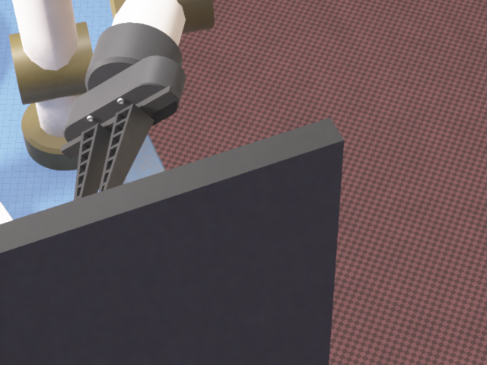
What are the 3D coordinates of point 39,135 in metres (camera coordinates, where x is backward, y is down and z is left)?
(-1.292, -0.049, 0.213)

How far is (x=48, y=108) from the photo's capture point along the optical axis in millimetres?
1257

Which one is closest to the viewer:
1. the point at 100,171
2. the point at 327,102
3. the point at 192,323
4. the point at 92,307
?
the point at 92,307

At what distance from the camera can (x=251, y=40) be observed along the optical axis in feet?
8.900

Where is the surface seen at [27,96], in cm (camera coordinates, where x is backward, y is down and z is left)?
(-122.0, -8.5, 21.3)

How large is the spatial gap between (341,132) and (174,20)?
1594 mm

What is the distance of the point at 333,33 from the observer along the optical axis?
107.14 inches

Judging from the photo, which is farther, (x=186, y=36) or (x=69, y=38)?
(x=186, y=36)

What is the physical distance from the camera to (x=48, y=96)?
4.035 ft

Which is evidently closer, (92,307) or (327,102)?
(92,307)

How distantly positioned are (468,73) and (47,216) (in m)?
2.027

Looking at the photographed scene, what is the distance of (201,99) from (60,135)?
1.326 meters

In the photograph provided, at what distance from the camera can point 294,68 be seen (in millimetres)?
2658

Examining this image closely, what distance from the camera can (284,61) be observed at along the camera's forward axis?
2.670m

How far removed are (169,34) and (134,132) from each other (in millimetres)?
107

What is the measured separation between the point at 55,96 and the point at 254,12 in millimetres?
1578

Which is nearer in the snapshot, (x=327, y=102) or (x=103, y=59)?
(x=103, y=59)

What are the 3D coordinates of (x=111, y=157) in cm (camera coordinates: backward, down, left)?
(-87.8, -1.8, 9.4)

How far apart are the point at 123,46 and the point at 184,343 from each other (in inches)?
8.98

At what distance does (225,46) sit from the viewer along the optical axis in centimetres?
270.2

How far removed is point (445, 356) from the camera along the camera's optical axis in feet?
7.228

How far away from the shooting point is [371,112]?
8.444 ft

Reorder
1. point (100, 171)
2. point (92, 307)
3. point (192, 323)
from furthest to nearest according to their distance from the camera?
point (100, 171), point (192, 323), point (92, 307)
